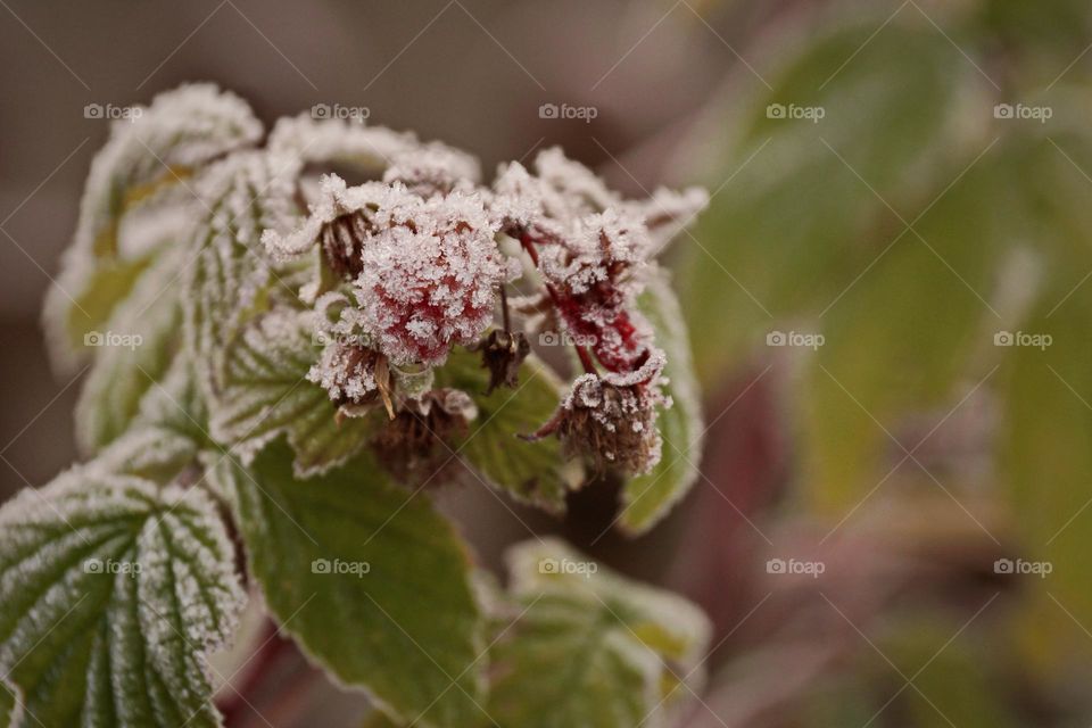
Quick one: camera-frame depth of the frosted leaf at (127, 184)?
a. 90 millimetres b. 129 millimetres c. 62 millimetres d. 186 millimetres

d.

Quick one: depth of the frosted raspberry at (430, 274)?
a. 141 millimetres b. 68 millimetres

a.

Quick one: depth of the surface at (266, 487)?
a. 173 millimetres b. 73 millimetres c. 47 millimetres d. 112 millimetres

a.

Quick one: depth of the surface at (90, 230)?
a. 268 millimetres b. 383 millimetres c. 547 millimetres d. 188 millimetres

d.

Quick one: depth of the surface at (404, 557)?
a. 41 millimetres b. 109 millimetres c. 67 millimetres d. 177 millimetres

d.

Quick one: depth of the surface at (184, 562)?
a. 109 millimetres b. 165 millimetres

b.

